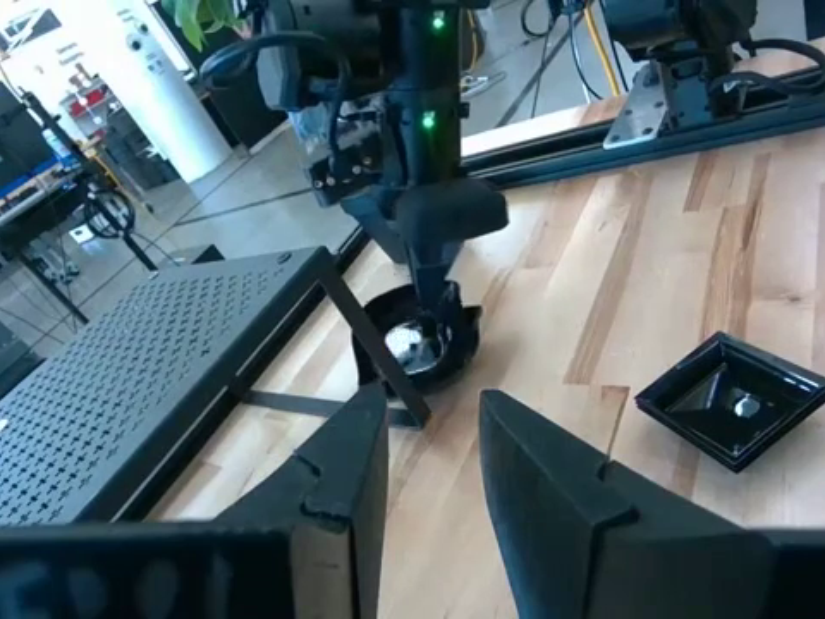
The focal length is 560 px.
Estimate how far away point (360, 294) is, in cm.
59.5
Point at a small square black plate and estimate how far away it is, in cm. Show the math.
Pixel: (734, 396)
Edges: (698, 348), (772, 440)
Size in pixels = √((772 - 698)² + (440 - 348)²) = 118 px
True size ≈ 6.1 cm
Depth = focal length × true size / size in pixels = 560 × 6.1 / 118 = 28.9 cm
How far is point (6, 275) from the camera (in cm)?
339.2
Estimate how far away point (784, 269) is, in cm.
34.5
